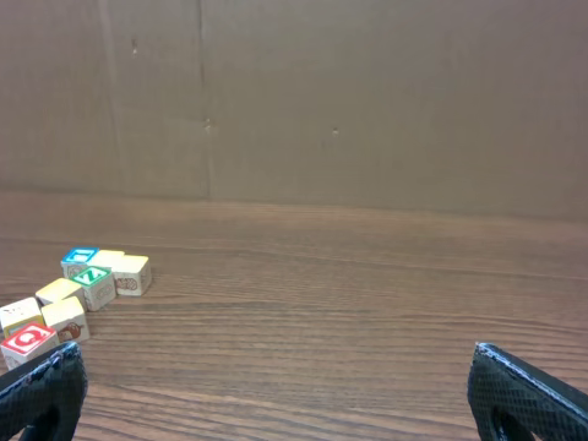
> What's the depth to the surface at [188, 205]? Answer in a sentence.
The range from the camera to the surface at [188, 205] is 63 cm.
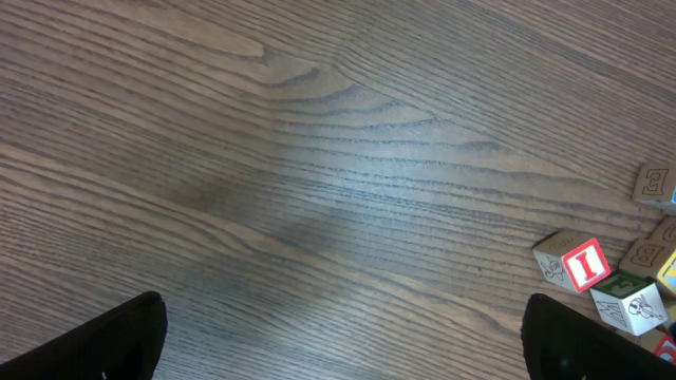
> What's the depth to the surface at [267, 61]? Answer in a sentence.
The range from the camera to the surface at [267, 61] is 24 cm.
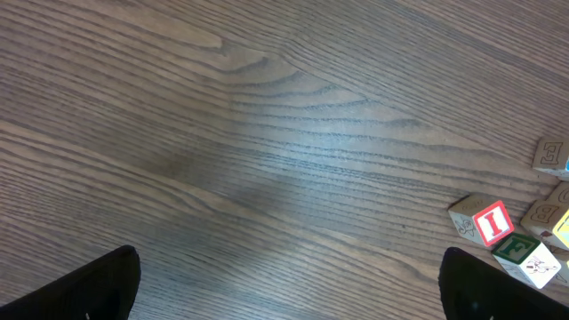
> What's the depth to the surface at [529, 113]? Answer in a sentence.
The range from the camera to the surface at [529, 113] is 27 cm.
